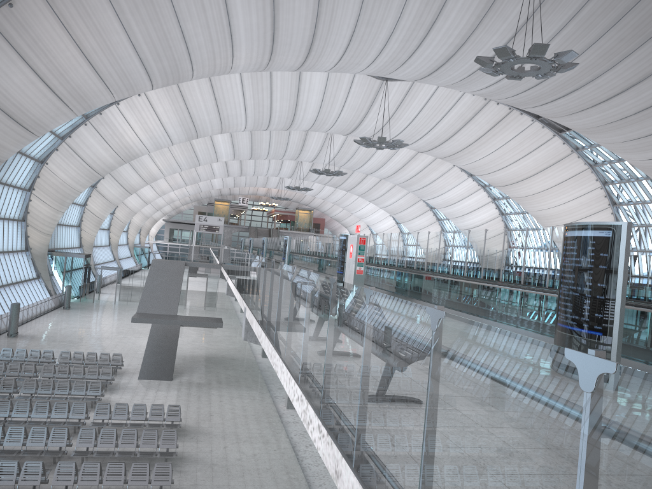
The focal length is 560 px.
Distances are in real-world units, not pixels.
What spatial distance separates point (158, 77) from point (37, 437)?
18852 millimetres

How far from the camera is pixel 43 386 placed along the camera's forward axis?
773 inches

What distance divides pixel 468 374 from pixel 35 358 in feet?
85.2

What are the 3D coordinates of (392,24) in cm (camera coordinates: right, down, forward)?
(319, -1055, 2708)

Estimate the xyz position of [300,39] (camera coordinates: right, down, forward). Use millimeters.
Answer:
(-1262, -10046, 27625)

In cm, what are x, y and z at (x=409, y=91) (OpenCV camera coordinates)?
(634, -1168, 4306)

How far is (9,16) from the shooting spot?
2158 centimetres

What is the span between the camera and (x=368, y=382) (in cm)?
314

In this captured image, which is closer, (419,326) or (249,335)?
(419,326)

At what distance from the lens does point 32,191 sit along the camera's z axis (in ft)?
134

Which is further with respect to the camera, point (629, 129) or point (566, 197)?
point (566, 197)

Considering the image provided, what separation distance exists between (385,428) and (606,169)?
1931 inches

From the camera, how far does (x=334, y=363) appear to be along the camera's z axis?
3940 mm

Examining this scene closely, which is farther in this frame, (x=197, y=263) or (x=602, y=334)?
(x=197, y=263)

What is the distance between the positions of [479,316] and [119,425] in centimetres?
1160

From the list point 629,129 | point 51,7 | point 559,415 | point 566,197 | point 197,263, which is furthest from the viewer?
point 566,197

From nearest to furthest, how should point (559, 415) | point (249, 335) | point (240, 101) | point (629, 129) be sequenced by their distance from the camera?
1. point (559, 415)
2. point (249, 335)
3. point (629, 129)
4. point (240, 101)

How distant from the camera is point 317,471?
1622cm

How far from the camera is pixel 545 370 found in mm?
1576

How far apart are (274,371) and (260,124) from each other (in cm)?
2486

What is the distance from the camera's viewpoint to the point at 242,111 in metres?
44.0

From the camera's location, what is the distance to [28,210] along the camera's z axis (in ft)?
136

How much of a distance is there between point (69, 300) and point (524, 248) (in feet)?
128
